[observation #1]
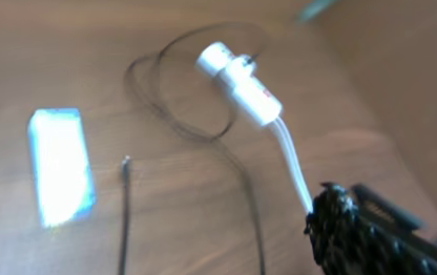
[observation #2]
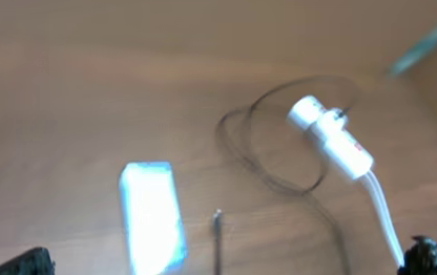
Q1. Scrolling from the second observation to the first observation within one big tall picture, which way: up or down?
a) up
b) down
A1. b) down

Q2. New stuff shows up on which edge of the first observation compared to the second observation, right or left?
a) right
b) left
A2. a) right

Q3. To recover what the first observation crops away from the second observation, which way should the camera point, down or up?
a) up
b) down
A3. a) up

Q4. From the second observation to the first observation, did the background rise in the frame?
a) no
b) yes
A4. b) yes

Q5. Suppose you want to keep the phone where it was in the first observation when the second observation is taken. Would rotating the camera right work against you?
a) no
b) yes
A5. a) no

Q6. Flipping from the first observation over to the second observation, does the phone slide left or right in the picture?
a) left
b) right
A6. b) right

